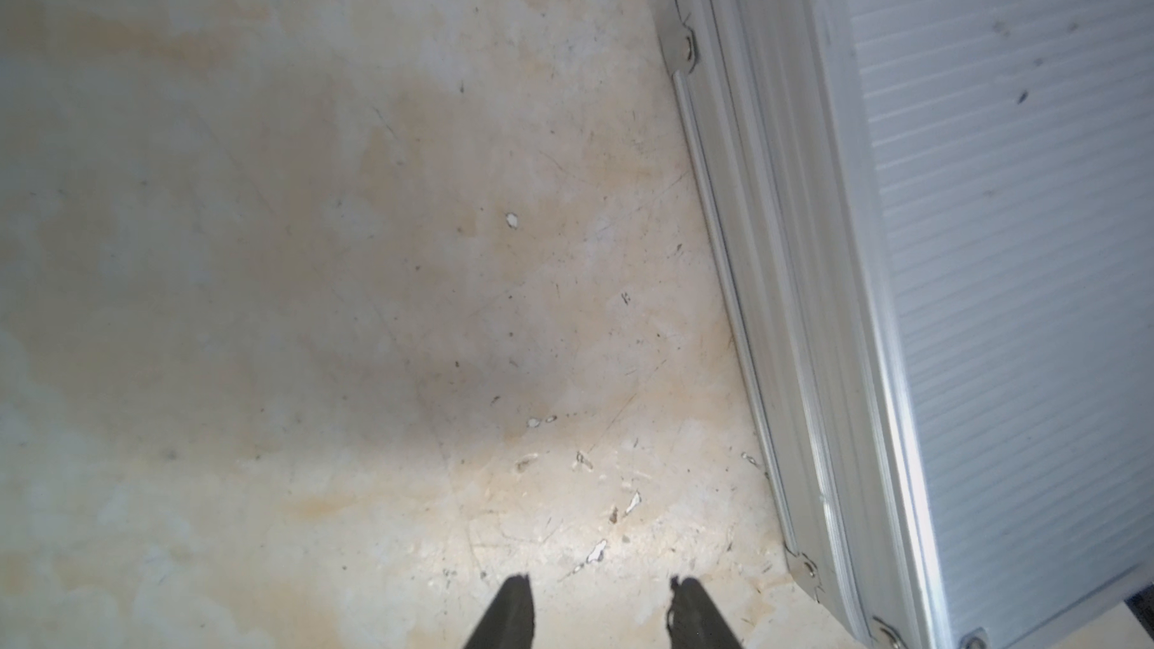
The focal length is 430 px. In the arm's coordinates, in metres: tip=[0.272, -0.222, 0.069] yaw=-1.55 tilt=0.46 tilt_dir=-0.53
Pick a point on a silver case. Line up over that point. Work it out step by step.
Silver case: pixel (1021, 276)
Going straight down, the gripper lands at: (542, 477)
Offset right in the picture ≈ 0.111 m
Offset up in the picture ≈ 0.062 m
Picture right, in the arm's axes = (cos(yaw), sin(yaw)) = (cos(-1.55), sin(-1.55)) = (0.021, -1.000)
Picture up, in the arm's axes = (-sin(yaw), cos(yaw)) = (1.000, 0.021)
Move = offset right · picture right + offset up · picture up = 0.111 · (0.021, -1.000) + 0.062 · (1.000, 0.021) = (0.064, -0.110) m
Target = tip + move = (0.272, -0.222) + (0.064, -0.110) = (0.336, -0.332) m
Distance to move = √(0.064² + (-0.110)²) = 0.127 m
Already lined up (within 0.02 m)? 0.127 ≥ 0.02, so no
